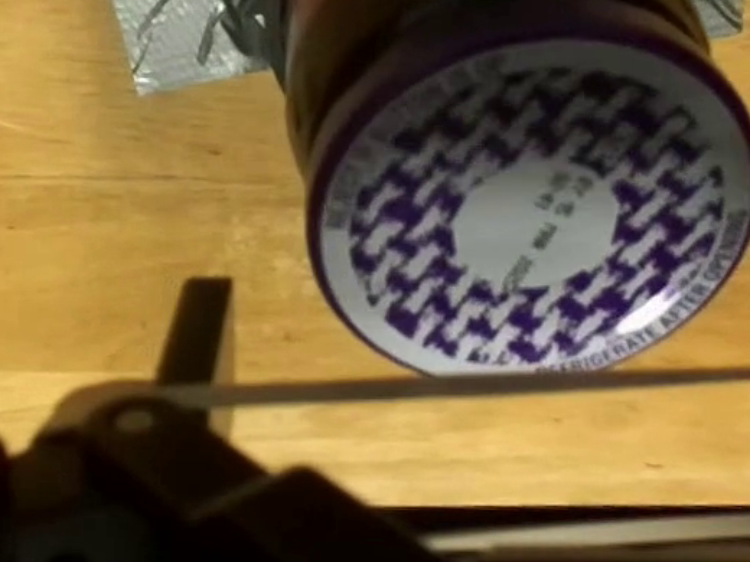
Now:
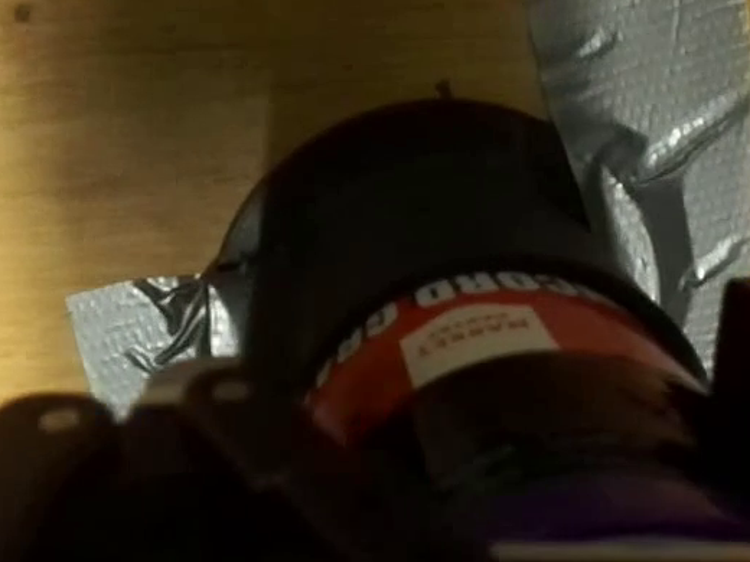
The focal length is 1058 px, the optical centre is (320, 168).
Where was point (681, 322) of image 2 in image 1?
out of view
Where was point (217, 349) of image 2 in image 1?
out of view
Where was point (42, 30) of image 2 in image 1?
out of view
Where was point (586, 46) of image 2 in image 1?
out of view
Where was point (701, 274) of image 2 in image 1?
out of view
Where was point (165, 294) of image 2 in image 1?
out of view
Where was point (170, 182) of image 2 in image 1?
out of view
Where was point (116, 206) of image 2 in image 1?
out of view
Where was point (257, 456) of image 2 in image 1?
on the gripper
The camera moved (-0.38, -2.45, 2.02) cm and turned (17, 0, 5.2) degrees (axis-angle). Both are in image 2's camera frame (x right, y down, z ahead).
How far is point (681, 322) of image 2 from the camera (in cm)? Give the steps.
Match in image 1: out of view, so can't triangulate
Estimated depth ≈ 25.4 cm
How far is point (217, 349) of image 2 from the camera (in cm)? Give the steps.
Match in image 1: out of view, so can't triangulate
Estimated depth ≈ 24.3 cm
